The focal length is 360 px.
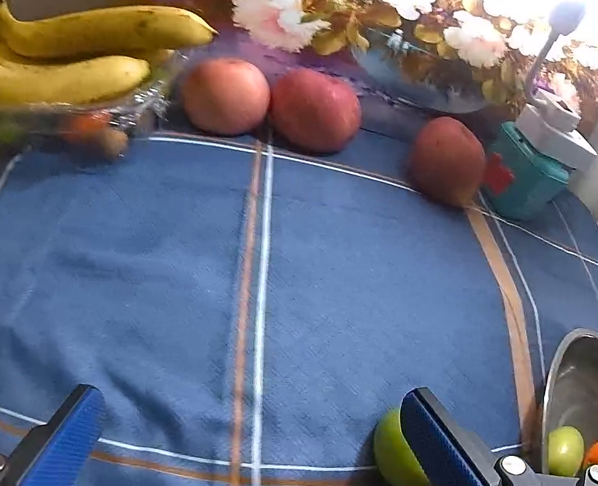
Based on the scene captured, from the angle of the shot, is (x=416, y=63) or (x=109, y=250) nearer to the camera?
(x=109, y=250)

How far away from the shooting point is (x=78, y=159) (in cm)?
22.2

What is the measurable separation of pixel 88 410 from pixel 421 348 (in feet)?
0.612

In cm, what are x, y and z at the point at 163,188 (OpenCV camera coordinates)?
(-9.0, -3.8, 22.6)

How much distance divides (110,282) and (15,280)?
6.0 centimetres

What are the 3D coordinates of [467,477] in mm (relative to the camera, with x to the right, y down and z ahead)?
(44, 55, 67)

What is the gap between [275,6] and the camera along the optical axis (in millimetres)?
271

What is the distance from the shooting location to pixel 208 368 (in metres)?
0.162

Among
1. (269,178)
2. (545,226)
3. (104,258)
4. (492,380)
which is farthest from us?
(545,226)

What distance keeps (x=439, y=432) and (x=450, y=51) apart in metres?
0.352

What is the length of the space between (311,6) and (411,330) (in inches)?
11.09

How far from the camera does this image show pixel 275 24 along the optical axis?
0.925ft

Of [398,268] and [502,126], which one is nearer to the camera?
[398,268]

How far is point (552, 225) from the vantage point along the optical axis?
389 mm

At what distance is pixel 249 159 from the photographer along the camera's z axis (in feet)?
0.878

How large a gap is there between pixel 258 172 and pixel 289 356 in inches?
5.51

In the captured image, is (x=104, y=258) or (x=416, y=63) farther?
(x=416, y=63)

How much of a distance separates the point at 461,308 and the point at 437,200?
0.112 m

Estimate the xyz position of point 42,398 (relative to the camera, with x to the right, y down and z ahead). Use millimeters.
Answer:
(-120, 72, 123)

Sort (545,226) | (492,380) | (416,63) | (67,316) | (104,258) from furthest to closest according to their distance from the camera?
(545,226)
(416,63)
(492,380)
(104,258)
(67,316)

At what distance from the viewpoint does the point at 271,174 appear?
263 millimetres

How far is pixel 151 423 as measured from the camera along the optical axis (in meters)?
0.137

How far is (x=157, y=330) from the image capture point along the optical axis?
0.545 ft
